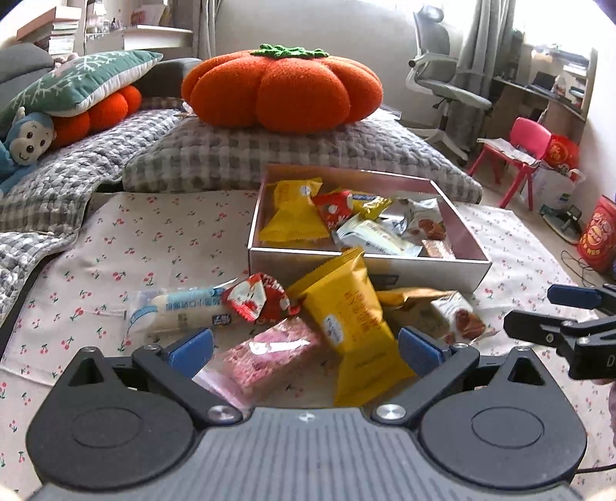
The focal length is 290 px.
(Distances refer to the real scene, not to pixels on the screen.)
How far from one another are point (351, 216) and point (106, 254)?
0.998 ft

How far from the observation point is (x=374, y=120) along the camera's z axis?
57.5 centimetres

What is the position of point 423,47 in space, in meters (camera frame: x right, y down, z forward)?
(0.756, -1.369, 1.338)

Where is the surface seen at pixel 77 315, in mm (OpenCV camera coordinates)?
(-234, 55, 221)

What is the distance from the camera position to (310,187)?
1.144ft

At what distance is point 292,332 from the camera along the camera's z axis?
213mm

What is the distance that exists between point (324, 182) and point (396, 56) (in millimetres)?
2121

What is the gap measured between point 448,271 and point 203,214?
1.005ft

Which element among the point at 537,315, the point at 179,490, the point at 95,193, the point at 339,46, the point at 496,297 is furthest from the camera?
the point at 339,46

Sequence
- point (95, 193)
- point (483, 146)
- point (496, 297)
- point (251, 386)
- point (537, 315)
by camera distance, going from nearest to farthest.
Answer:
point (537, 315)
point (251, 386)
point (496, 297)
point (95, 193)
point (483, 146)

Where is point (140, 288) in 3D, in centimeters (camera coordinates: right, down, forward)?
(-17.0, 2.8, 26.0)

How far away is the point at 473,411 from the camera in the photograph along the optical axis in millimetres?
54

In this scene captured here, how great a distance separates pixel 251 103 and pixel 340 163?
165mm

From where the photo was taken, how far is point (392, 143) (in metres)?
0.456

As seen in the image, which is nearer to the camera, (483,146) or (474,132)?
(483,146)

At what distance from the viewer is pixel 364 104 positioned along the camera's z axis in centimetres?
41.0

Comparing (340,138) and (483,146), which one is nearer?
(340,138)

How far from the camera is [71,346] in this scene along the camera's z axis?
194 millimetres

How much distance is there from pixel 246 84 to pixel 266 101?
0.151 feet

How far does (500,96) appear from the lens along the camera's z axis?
157.1cm

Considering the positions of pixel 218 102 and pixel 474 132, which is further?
pixel 474 132

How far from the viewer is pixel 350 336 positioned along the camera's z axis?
191mm

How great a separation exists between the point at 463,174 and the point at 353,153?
0.754ft
